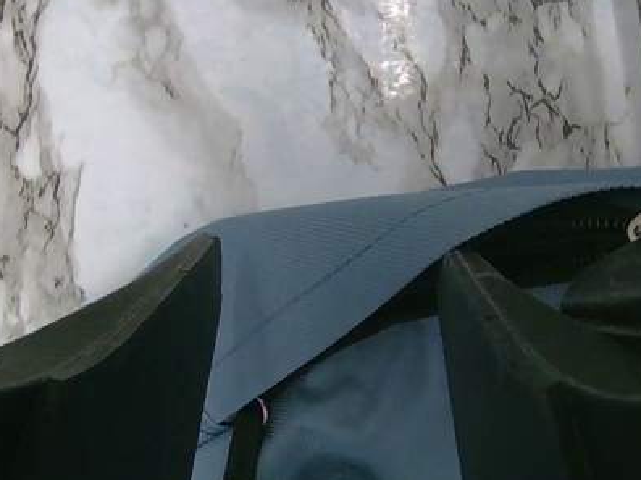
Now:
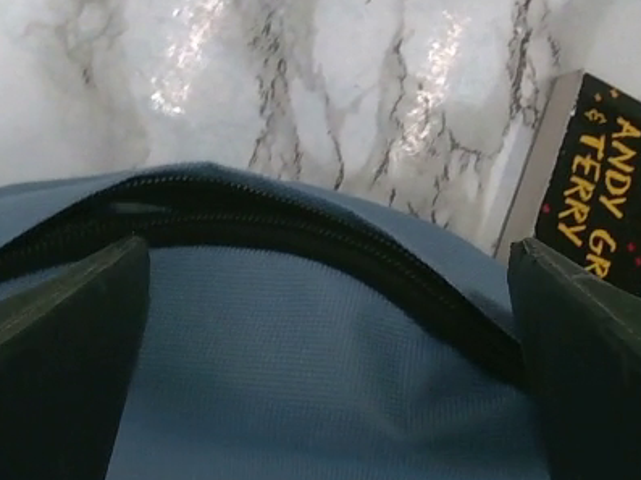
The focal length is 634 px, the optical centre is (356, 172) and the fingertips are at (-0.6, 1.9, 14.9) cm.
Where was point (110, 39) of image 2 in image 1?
[175, 51]
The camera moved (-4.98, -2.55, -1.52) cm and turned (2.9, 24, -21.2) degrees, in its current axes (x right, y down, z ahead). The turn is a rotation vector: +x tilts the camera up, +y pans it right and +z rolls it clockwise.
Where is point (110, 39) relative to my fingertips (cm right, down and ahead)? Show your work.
In image 1: (175, 51)
Lens distortion: small
Without the rotation = (175, 51) rotated by (-2.9, -24, 21.2) degrees = (-92, -65)
Shift in x = -92 − 110 = -202 px
Pixels from centre = -92 − 356 = -448 px
Depth = (focal length × move right − pixels from centre × move ahead) / shift = (634 × (-4.98) − (-448) × (-1.52)) / (-202) = (-3157.32 − 680.96) / (-202) = -3838.28 / (-202) = 19.0 cm
Right of the camera = (x − centre x) × depth / focal length = (110 − 356) × 19.0 / 634 = -7.4 cm
Down from the camera = (y − centre y) × depth / focal length = (39 − 172) × 19.0 / 634 = -4.0 cm
From the fingertips = (right, down, depth) − fingertips = (-7.4, -4.0, 19.0) − (-0.6, 1.9, 14.9) = (-6.8, -5.9, 4.1) cm
Between the fingers? no
